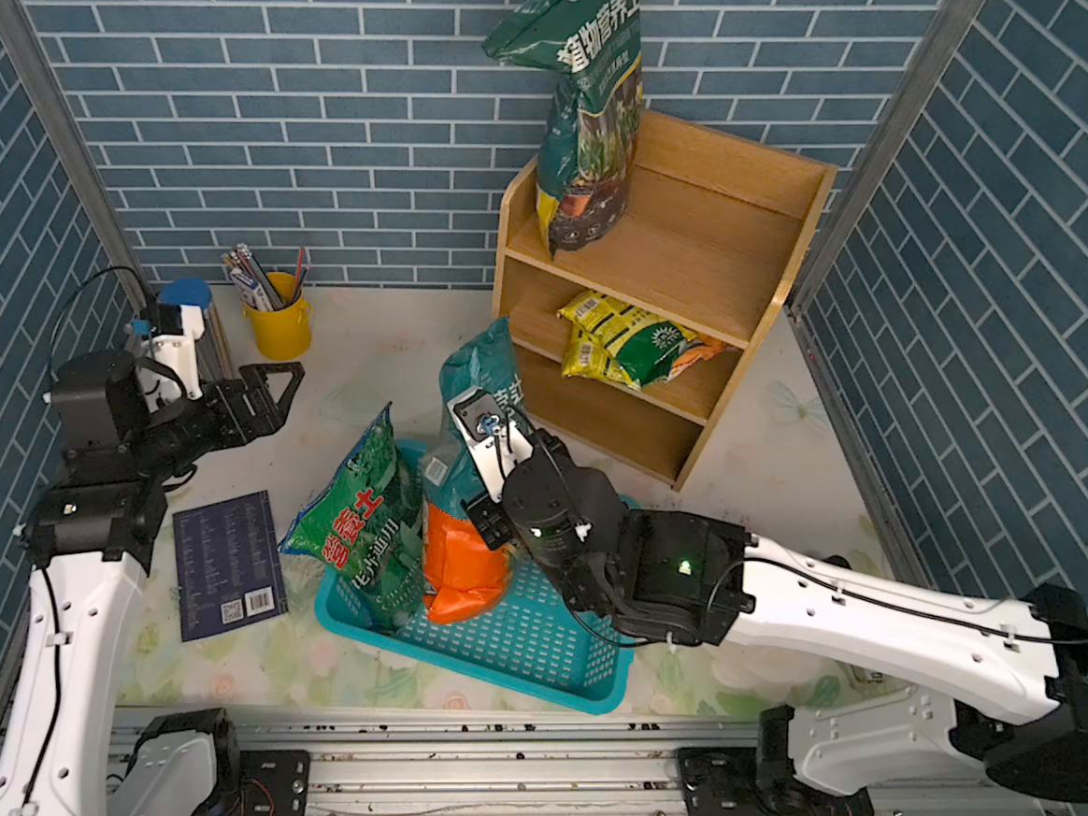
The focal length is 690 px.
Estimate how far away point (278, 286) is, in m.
1.116
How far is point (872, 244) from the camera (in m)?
1.076
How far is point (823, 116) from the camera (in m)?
1.003
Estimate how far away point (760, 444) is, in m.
1.044
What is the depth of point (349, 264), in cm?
122.4
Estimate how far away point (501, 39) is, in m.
0.668
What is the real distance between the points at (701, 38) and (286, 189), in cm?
63.8
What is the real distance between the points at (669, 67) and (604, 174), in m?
0.313
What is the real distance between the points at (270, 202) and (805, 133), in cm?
82.6
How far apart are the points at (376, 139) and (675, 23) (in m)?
0.438
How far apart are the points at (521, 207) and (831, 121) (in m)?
0.532
